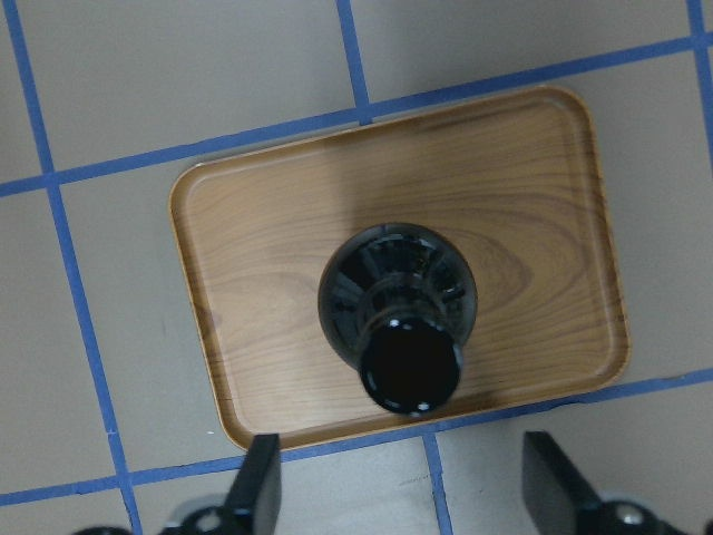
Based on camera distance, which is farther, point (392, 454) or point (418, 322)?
point (392, 454)

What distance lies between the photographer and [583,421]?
390 mm

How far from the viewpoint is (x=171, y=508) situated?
409 millimetres

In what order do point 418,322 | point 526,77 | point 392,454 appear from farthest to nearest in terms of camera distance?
point 392,454
point 526,77
point 418,322

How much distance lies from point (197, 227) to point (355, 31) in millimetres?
185

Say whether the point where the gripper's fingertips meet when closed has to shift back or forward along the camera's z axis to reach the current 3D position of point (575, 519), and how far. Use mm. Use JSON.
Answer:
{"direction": "back", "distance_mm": 31}

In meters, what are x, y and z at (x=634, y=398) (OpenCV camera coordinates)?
(0.206, 0.099, 0.387)

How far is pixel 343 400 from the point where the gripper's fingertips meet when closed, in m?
0.239

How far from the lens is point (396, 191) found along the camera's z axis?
37.9cm

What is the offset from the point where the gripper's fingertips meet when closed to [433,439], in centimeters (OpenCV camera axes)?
(4.4, 7.4, 23.5)

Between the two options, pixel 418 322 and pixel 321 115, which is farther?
pixel 321 115

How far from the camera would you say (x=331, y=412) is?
0.395 metres

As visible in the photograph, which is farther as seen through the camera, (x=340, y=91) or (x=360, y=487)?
(x=360, y=487)

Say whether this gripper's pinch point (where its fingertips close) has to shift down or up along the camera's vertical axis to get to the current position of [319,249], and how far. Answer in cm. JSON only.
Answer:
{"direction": "up", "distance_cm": 7.2}

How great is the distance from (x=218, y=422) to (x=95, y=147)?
22.9 cm

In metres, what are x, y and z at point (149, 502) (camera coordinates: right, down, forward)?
(-0.169, 0.188, 0.410)

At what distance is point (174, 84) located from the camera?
1.245 ft

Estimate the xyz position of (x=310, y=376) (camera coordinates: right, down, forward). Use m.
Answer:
(-0.039, 0.084, 0.393)

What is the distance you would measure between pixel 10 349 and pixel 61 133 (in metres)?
0.174

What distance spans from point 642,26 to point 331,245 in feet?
0.889

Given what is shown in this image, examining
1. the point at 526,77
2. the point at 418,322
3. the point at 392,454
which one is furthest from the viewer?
the point at 392,454

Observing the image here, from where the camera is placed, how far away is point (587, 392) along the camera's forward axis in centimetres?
38.8

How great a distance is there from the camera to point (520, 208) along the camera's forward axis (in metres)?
0.376

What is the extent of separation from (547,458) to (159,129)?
0.348 meters

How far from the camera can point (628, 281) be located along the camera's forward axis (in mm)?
379

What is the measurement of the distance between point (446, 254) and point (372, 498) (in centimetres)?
23.0

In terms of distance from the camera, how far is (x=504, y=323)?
0.384 meters
